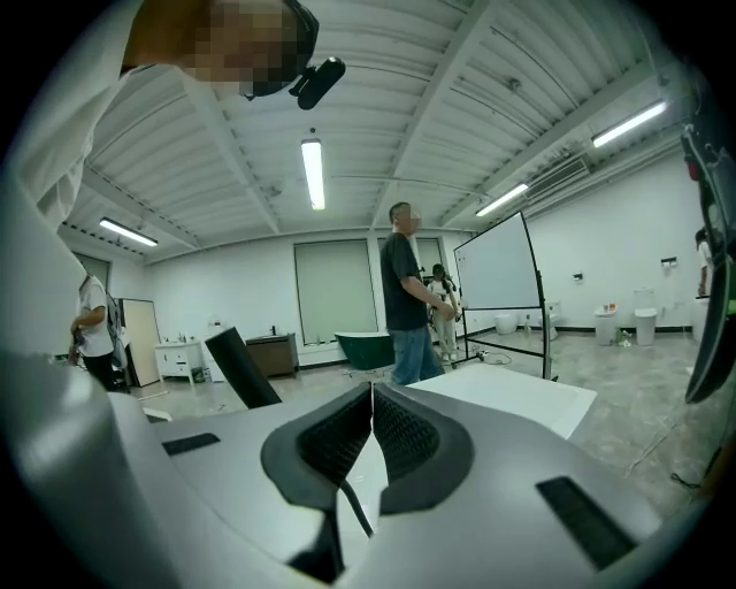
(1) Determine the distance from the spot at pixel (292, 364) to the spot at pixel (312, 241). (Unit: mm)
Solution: 2900 mm
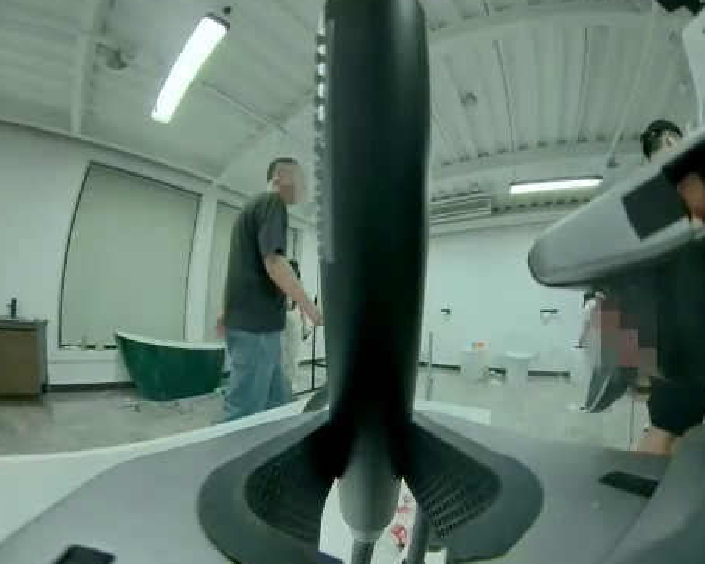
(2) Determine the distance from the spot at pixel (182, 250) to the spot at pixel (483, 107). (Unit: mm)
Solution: 4475 mm
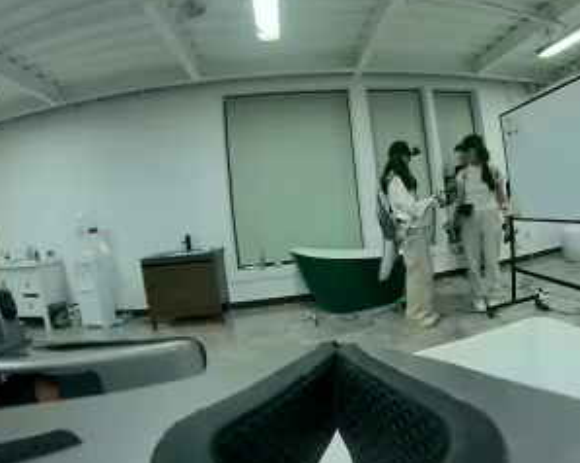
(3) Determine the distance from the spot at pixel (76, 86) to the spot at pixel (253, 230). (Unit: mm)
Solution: 3690 mm
